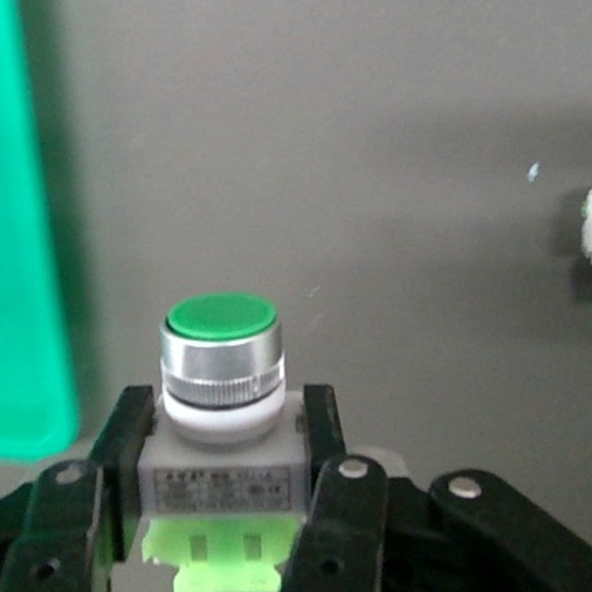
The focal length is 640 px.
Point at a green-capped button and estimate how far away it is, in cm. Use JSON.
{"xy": [210, 316], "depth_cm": 14.4}
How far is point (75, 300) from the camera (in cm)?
40.0
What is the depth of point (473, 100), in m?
0.322
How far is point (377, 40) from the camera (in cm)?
32.1
